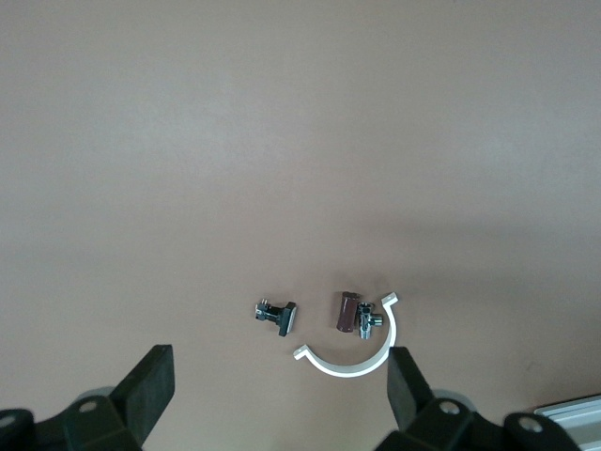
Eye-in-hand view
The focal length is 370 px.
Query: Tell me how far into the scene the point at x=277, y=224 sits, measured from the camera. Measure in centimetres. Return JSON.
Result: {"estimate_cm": 60.0}
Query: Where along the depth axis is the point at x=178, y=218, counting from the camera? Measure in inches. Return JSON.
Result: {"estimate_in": 23.8}
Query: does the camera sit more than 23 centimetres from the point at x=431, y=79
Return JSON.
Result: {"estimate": true}
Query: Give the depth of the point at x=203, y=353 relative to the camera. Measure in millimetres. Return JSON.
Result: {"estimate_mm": 640}
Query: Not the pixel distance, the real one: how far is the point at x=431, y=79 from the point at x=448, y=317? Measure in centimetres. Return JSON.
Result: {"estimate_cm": 38.5}
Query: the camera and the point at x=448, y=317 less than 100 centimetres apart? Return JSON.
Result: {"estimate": true}
